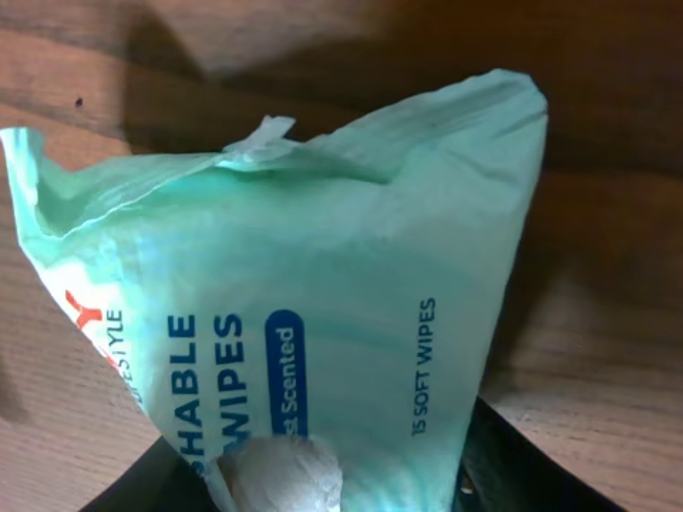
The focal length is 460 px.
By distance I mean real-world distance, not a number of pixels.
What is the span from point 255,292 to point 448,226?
2.7cm

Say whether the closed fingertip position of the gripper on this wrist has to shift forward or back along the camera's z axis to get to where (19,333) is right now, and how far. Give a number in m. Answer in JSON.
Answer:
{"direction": "forward", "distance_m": 0.027}

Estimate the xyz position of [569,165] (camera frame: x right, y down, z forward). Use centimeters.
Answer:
(3.4, -1.4, 7.0)

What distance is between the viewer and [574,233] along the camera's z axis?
0.075 meters

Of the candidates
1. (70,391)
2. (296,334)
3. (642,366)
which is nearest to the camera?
(296,334)

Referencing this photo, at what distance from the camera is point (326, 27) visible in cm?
6.8

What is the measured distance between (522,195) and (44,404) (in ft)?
0.477

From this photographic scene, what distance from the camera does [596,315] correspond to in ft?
0.265

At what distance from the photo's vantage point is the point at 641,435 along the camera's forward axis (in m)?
0.091

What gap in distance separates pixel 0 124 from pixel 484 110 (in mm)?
92

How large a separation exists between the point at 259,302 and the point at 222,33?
4.3cm

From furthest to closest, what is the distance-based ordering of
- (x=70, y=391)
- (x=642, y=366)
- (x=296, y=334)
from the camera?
(x=70, y=391) > (x=642, y=366) > (x=296, y=334)

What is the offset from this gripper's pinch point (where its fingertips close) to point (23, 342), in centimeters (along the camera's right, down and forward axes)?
(-8.3, -1.1, 2.8)

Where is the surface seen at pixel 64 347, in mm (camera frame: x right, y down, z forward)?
(-74, 25, 120)

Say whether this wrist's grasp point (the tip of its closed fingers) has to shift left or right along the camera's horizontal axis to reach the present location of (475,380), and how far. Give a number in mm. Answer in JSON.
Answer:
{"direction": "right", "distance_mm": 25}

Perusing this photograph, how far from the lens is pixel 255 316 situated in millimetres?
61

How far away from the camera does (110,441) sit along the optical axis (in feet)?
0.449

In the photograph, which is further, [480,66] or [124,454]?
[124,454]

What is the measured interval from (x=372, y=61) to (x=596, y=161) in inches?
1.43

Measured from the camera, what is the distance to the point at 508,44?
65 millimetres

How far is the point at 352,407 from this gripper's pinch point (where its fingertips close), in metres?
0.033

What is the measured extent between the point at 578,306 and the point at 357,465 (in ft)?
0.151

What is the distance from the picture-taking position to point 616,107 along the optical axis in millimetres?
65

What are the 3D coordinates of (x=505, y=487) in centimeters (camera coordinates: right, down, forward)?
(2.2, 3.0, 6.2)

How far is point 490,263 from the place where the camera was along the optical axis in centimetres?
6.6

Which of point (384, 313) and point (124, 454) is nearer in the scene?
point (384, 313)
